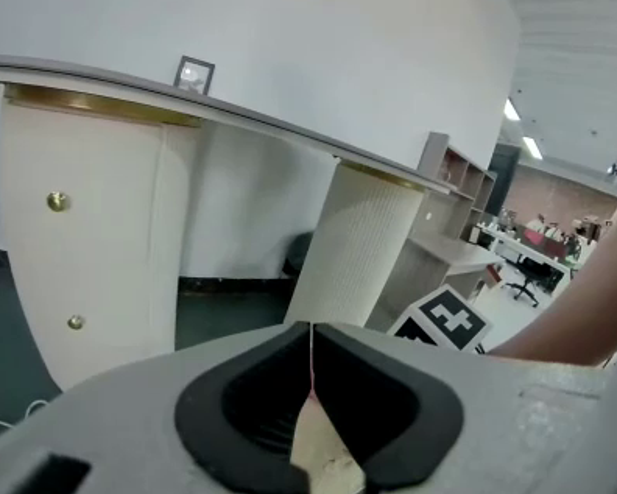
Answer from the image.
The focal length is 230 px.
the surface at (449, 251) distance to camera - 1240 millimetres.
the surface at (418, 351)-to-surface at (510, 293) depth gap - 2949 millimetres.
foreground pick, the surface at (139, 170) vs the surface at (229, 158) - The surface at (139, 170).
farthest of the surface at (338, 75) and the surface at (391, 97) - The surface at (391, 97).
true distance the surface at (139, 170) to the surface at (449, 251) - 1428 millimetres.
